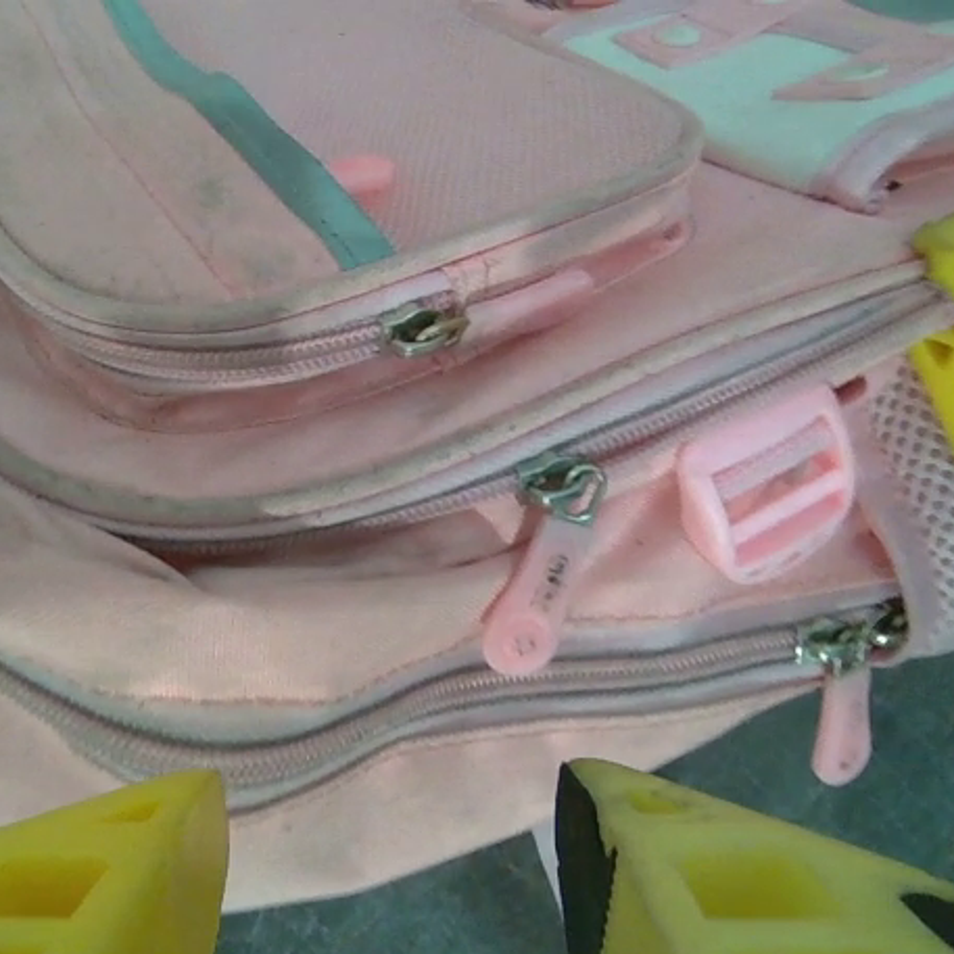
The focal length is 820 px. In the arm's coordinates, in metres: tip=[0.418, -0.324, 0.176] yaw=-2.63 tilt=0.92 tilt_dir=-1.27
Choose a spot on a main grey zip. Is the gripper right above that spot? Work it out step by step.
Main grey zip: at (410, 721)
Where the gripper would land: (299, 839)
Error right in the image ~ 0.018 m
Error up in the image ~ 0.021 m
Image right, in the arm's axes = (cos(yaw), sin(yaw)) = (cos(-2.63), sin(-2.63)) = (-0.872, -0.490)
Image up, in the arm's axes = (-sin(yaw), cos(yaw)) = (0.490, -0.872)
Move = error right * image right + error up * image up = 0.018 * (-0.872, -0.490) + 0.021 * (0.490, -0.872) = (-0.005, -0.027) m
Goal = tip + move = (0.418, -0.324) + (-0.005, -0.027) = (0.413, -0.351) m
Length of the move = sqrt((-0.005)**2 + (-0.027)**2) = 0.027 m
Lined up (within 0.02 m)? 0.027 >= 0.02, so no
